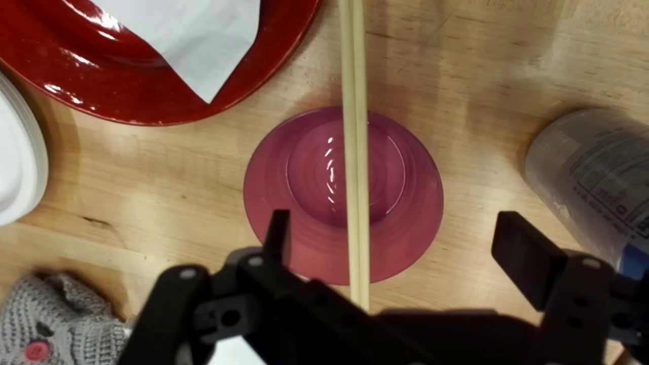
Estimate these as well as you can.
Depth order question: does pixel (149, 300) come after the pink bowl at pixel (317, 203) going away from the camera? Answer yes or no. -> No.
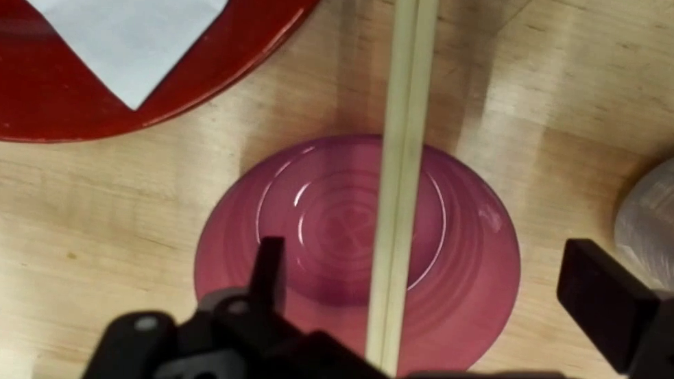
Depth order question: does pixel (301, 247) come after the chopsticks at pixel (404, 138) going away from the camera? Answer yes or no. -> Yes.
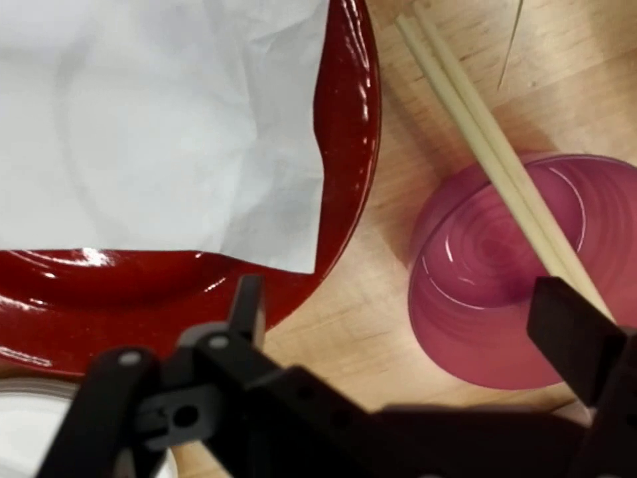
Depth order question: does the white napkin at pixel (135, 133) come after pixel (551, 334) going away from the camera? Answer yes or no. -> Yes.
